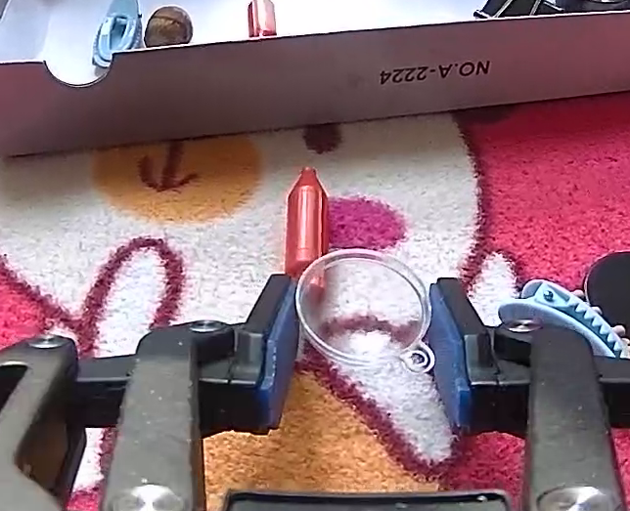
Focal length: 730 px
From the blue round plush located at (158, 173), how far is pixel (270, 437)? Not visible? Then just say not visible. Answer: not visible
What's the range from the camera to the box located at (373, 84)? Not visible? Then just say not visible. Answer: about 8.7 in
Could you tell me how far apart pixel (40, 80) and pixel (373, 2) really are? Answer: about 6.0 in
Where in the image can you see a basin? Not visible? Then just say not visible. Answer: not visible
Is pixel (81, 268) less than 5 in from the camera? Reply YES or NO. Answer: NO
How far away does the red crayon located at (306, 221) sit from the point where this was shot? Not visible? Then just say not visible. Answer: about 7.4 in
